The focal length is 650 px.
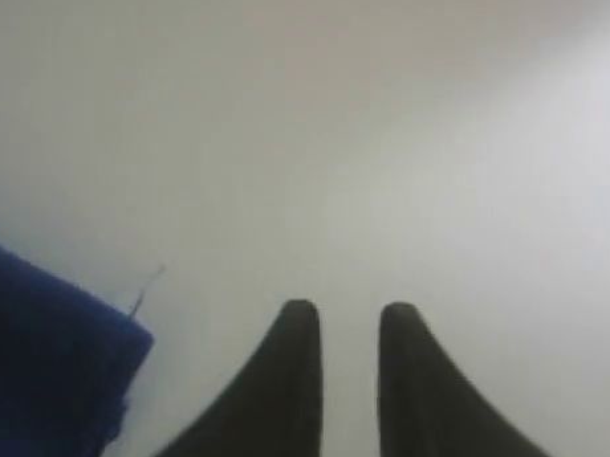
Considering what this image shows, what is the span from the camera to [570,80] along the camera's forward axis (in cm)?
33.9

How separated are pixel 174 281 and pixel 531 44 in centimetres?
22.4

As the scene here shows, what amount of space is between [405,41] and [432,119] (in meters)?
0.039

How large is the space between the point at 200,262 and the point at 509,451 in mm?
172

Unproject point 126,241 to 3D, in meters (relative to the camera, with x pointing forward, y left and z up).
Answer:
(0.226, 0.060, -0.004)

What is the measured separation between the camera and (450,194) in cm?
28.7

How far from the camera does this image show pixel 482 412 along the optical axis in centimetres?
8.2

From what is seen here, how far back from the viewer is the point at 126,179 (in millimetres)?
230

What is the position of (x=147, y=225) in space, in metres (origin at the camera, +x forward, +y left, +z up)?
(0.230, 0.054, 0.001)

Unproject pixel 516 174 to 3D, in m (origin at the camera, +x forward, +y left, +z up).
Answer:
(0.307, -0.101, 0.026)

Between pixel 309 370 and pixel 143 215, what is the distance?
0.148 meters

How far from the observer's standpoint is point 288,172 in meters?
0.256

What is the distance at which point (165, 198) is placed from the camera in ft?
0.767

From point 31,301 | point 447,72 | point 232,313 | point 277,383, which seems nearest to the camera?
point 277,383

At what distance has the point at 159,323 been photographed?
225mm

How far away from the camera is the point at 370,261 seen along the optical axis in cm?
26.3

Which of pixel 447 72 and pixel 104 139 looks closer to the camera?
pixel 104 139

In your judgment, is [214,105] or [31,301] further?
[214,105]

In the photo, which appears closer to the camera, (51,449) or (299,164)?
(51,449)

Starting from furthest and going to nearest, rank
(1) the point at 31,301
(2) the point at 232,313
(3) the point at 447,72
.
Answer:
1. (3) the point at 447,72
2. (2) the point at 232,313
3. (1) the point at 31,301

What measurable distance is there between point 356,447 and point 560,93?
0.209m

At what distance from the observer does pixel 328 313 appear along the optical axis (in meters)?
0.251

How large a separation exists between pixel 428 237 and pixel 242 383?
0.198m
